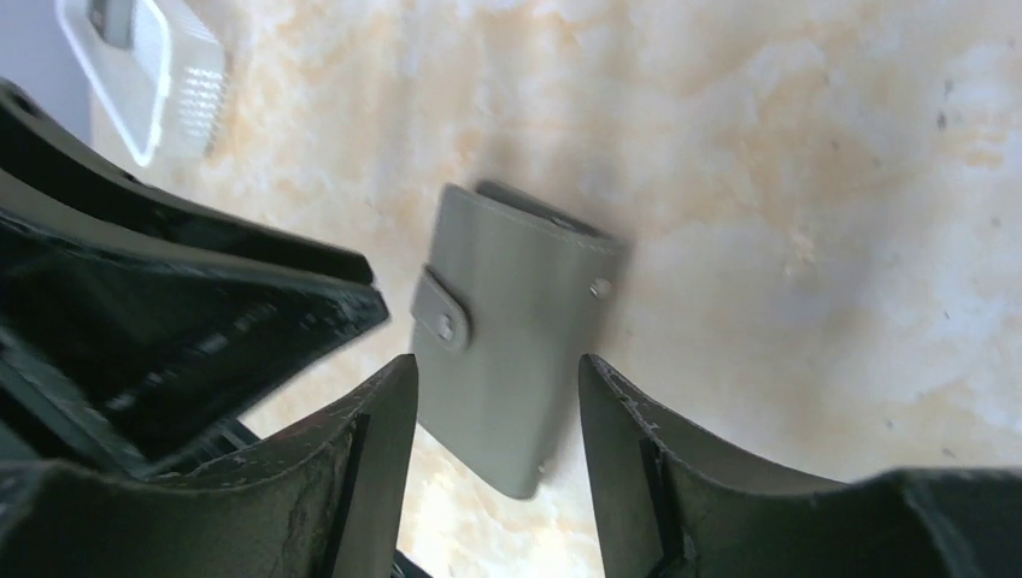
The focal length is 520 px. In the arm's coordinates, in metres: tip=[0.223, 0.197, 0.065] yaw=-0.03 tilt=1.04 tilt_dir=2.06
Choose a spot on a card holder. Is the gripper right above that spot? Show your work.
Card holder: pixel (516, 282)
Spot straight below the gripper: (567, 351)
Offset right in the image ~ -0.019 m
Offset up in the image ~ 0.023 m
Image right, in the arm's axes = (cos(yaw), sin(yaw)) = (cos(-0.03), sin(-0.03)) = (1.000, -0.030)
Image up, in the arm's axes = (-sin(yaw), cos(yaw)) = (0.030, 1.000)
Move = offset right * image right + offset up * image up = -0.019 * (1.000, -0.030) + 0.023 * (0.030, 1.000) = (-0.018, 0.024) m
Goal = tip + move = (0.223, 0.197) + (-0.018, 0.024) = (0.205, 0.221) m
Distance to move = sqrt((-0.018)**2 + 0.024**2) = 0.030 m
Lined up (within 0.02 m)? 0.030 >= 0.02, so no
